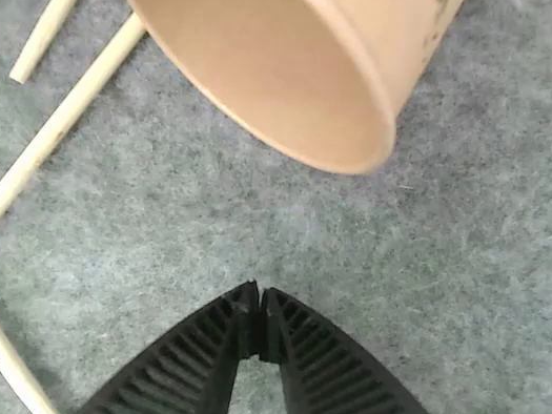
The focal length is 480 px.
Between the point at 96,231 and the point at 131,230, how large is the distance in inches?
0.40

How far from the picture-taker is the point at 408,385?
0.443 feet

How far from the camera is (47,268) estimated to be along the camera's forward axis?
0.455ft

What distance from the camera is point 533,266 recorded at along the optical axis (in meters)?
0.14

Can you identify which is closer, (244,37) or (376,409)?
(376,409)

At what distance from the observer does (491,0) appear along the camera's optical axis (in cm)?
14.9

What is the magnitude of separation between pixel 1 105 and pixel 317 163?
0.10 meters

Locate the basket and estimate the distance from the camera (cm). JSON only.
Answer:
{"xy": [298, 57], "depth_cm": 13.5}

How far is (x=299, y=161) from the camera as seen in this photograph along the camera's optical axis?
0.14m

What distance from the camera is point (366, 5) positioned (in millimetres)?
68

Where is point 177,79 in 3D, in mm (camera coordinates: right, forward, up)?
(-30, 146, 39)

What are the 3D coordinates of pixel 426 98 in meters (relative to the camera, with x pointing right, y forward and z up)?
(0.046, 0.145, 0.033)

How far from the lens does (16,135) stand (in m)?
0.14

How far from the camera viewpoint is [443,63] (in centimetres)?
14.6

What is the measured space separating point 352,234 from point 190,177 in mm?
51

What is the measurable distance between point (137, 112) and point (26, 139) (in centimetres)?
3.3
